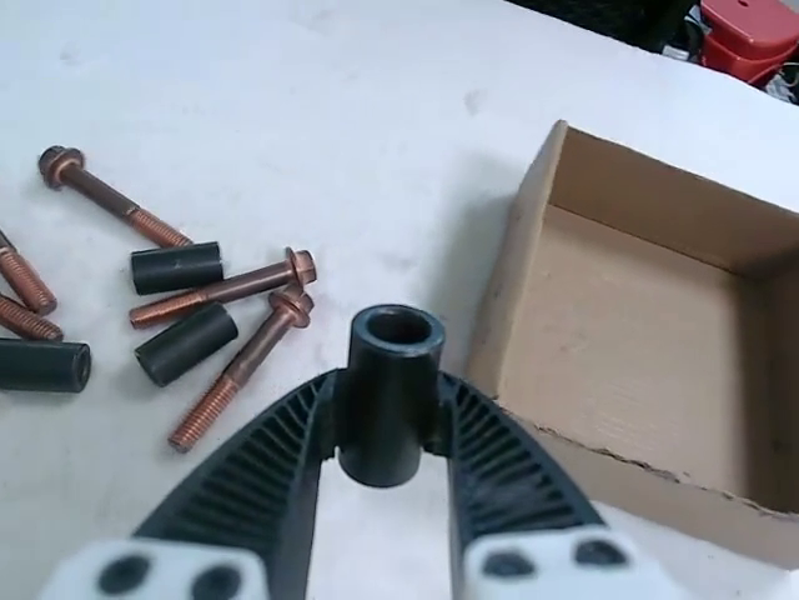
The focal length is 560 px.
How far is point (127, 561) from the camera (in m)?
0.074
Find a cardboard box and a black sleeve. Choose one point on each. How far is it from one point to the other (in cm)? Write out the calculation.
Cardboard box: pixel (536, 238), depth ≈ 21.5 cm
Black sleeve: pixel (397, 355), depth ≈ 11.1 cm
Difference across the image ≈ 6.1 cm
Depth difference = 21.5 - 11.1 = 10.4 cm
Straight-line distance = sqrt(difference across the image^2 + depth difference^2) = sqrt(6.1^2 + 10.4^2) = 12.1 cm
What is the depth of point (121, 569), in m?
0.073
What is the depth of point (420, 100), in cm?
31.4
